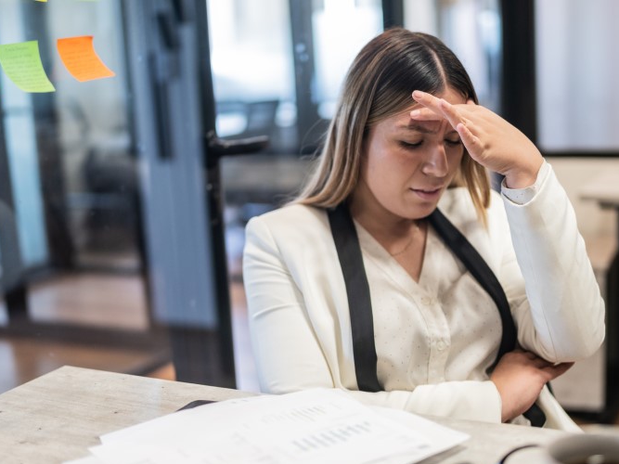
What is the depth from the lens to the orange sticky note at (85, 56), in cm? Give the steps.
Edge pixels: (56, 40), (114, 75)
Actual size across the view ≈ 14.0 cm
Size in the image = √((114 - 56)² + (75 - 40)²) = 68 px
Focal length ≈ 850 px
Distance from the camera = focal length × actual size / size in the image = 850 × 14.0 / 68 = 175.0 cm
